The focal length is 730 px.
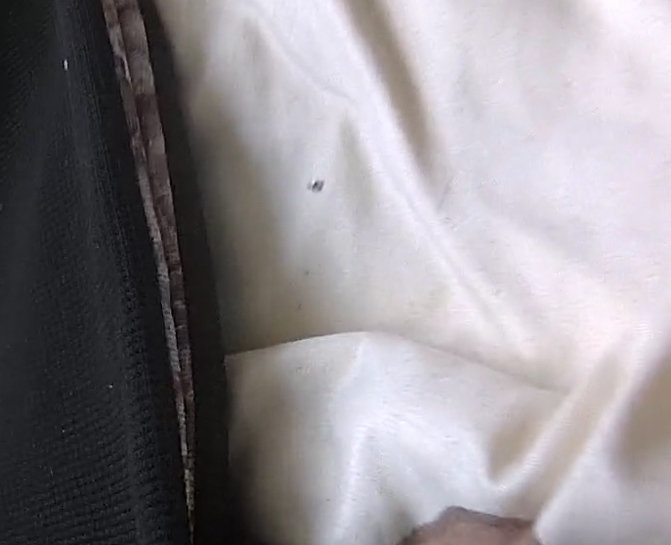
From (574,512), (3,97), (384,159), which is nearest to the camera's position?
(574,512)

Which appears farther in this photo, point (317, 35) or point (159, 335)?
point (317, 35)

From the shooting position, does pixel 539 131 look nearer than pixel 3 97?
Yes

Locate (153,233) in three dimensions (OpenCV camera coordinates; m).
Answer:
(-0.037, -0.008, 0.147)

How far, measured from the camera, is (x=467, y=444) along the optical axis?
0.111m

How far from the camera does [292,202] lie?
165mm

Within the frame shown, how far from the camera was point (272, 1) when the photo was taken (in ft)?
0.578

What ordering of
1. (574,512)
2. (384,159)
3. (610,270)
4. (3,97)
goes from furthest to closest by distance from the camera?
(3,97), (384,159), (610,270), (574,512)

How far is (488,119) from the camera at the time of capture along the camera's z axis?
138 millimetres

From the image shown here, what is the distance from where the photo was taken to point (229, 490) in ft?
0.451

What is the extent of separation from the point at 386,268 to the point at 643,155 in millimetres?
57

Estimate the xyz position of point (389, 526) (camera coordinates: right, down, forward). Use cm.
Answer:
(1.0, 4.4, 12.3)

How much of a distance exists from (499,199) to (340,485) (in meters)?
0.061

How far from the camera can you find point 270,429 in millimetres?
144

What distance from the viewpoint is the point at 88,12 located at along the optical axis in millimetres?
170

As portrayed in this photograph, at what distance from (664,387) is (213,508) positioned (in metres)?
0.085

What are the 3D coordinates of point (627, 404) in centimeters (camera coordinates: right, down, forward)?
(3.9, 1.5, 9.0)

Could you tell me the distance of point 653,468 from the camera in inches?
3.45

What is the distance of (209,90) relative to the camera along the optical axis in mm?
180

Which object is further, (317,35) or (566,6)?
(317,35)

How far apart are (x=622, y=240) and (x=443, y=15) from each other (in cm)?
6.1
